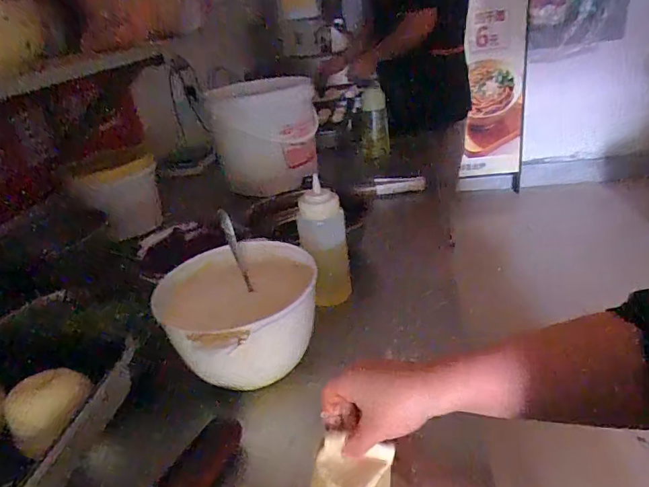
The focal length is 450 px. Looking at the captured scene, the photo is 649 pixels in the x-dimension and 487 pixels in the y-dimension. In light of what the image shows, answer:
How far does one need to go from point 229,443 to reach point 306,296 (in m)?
0.165

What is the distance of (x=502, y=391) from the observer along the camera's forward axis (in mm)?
366

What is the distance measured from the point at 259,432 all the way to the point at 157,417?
102 millimetres

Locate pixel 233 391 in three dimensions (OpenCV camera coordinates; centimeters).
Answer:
(-10.0, 16.4, 49.8)

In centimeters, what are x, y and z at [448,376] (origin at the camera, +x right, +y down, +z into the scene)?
(10.7, 11.5, 38.9)

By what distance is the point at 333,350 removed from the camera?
54.4 cm

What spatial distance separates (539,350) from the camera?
0.357 meters

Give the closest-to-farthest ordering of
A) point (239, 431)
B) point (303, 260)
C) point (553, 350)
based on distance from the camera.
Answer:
point (553, 350)
point (239, 431)
point (303, 260)

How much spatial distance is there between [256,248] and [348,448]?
0.922 ft

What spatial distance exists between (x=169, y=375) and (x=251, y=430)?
10.6 centimetres

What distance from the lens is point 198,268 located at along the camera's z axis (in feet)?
1.910

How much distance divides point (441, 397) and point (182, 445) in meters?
0.252

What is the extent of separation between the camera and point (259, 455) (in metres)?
0.454

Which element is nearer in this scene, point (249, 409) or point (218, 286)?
point (249, 409)

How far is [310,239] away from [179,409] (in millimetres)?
273

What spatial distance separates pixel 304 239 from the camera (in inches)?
24.72

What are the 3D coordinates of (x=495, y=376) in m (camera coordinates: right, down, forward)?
(0.140, 0.109, 0.369)

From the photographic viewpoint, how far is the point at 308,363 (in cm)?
53.2

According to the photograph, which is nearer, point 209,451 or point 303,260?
point 209,451

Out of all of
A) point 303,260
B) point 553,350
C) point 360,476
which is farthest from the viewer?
point 303,260

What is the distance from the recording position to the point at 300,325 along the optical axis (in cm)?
48.9

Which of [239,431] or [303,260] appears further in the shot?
[303,260]

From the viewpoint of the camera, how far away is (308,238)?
2.050ft
